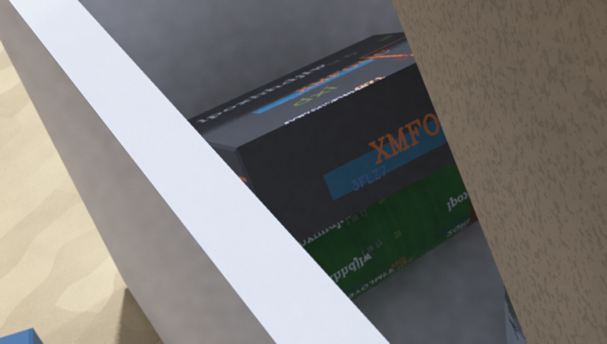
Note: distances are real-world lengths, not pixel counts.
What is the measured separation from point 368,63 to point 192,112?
3.32 inches

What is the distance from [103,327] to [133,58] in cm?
11.3

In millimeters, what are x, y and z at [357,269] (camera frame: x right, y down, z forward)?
(18, 32, 303)

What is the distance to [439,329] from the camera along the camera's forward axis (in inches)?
12.47

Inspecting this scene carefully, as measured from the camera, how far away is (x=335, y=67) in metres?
0.281

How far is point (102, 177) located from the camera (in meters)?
0.217

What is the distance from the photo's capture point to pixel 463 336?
31.3 centimetres

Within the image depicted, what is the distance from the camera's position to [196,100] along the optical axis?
1.058 feet

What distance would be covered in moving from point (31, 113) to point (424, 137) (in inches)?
11.00

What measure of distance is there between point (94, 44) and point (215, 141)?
0.217ft

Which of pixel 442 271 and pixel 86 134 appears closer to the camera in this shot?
pixel 86 134

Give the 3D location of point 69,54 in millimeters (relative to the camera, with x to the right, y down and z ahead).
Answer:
(-45, -23, 177)

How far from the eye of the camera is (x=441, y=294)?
32.7 centimetres

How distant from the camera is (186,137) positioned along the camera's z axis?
0.500 ft

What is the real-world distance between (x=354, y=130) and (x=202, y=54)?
0.098m

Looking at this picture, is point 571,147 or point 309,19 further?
point 309,19

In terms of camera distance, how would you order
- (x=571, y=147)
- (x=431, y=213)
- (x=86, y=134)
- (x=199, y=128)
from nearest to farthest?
(x=571, y=147)
(x=86, y=134)
(x=199, y=128)
(x=431, y=213)

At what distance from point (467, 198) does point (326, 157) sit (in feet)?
0.330

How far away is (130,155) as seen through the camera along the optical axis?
0.498ft

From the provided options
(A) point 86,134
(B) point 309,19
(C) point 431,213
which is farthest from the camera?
(B) point 309,19

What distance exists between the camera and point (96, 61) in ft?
0.569

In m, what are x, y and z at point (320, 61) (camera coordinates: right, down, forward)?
(0.006, -0.037, 0.305)
